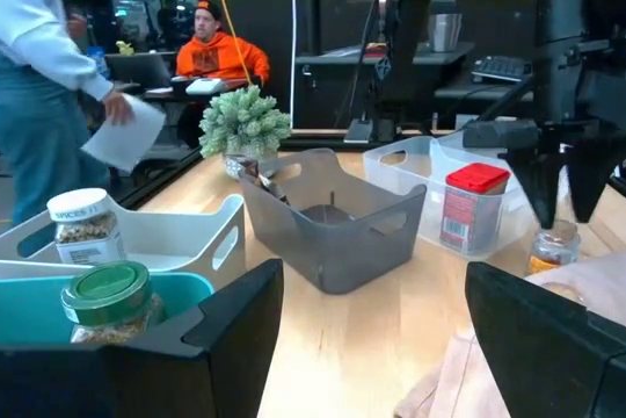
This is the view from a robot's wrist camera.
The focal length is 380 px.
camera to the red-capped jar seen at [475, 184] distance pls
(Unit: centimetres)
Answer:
It's roughly 39.2cm from the lens.
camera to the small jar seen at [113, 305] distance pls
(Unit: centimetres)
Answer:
It's roughly 19.8cm from the lens.
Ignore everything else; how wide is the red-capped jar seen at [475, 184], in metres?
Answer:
Around 0.057m across.
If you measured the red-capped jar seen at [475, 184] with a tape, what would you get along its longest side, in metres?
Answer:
It's 0.103m long.
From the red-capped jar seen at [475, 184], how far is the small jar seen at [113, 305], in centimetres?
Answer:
Just about 33.9cm.
